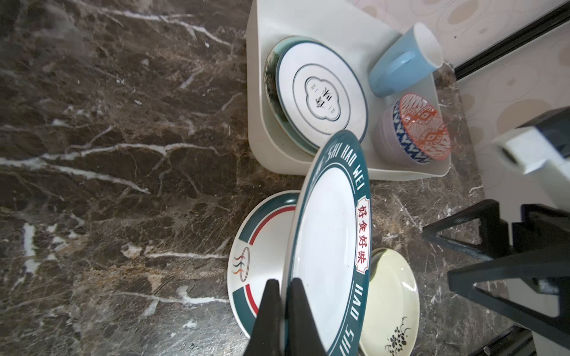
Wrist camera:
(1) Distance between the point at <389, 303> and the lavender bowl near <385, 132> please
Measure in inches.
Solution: 10.3
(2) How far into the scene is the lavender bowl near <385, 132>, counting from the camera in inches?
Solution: 13.1
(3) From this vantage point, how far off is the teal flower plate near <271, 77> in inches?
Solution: 11.1
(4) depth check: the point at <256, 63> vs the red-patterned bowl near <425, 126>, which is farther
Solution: red-patterned bowl near <425, 126>
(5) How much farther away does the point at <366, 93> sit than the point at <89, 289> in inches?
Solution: 9.2
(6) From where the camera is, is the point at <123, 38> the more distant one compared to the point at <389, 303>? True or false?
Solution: false
